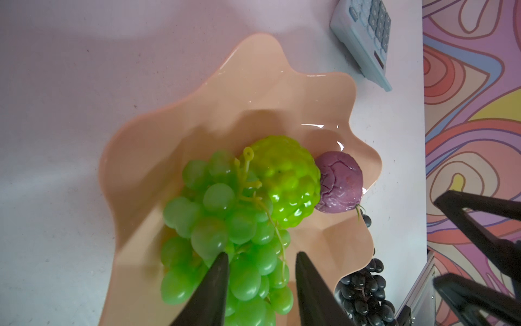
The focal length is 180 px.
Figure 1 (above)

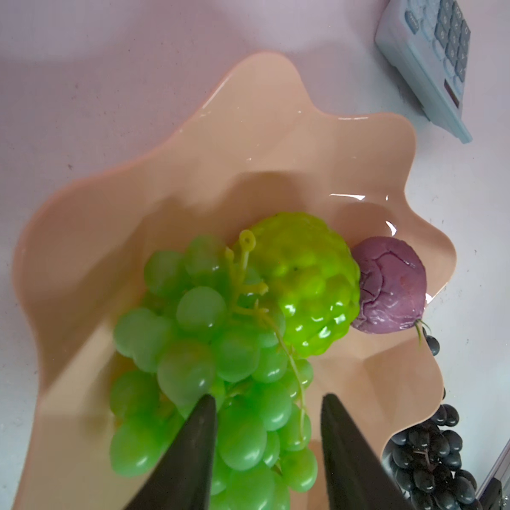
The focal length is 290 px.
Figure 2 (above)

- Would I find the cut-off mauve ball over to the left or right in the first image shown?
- Right
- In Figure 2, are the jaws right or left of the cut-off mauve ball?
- Left
